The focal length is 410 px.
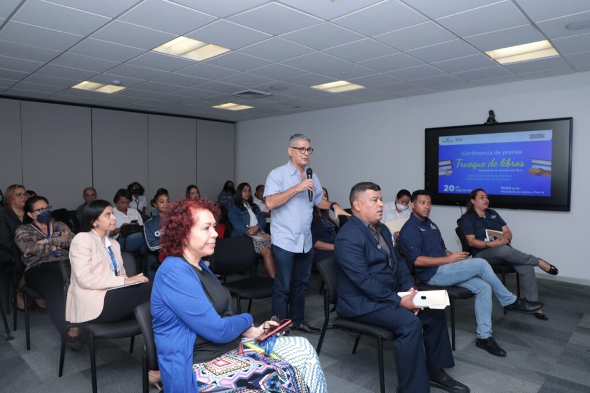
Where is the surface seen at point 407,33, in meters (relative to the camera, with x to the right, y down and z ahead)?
(1.09, -1.58, 3.96)

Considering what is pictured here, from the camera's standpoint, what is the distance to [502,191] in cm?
618

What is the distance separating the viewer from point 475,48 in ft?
14.6

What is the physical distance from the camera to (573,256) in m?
5.64

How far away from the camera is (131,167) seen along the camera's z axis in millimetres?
8484

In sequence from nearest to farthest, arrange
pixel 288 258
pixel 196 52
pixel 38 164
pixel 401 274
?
1. pixel 401 274
2. pixel 288 258
3. pixel 196 52
4. pixel 38 164

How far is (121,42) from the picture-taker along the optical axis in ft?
13.7

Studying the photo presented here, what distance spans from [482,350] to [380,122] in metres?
4.88

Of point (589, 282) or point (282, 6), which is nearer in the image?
point (282, 6)

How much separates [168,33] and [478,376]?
3.94m

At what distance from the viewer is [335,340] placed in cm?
363

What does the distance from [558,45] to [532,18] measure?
101 cm

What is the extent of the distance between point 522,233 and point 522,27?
3.32 m

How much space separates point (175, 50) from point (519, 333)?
15.0 ft

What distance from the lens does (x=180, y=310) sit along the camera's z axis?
1724 millimetres

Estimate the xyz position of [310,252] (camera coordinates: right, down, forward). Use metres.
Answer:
(0.14, 0.51, 3.73)

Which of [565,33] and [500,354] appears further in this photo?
[565,33]

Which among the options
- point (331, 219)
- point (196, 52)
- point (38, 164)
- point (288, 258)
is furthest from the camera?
point (38, 164)

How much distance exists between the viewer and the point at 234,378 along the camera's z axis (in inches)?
68.3

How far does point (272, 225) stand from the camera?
362cm

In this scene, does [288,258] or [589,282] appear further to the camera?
[589,282]

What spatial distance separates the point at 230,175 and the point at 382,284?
7.94 metres

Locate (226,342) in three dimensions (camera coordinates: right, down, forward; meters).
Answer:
(-0.31, 0.66, 1.85)
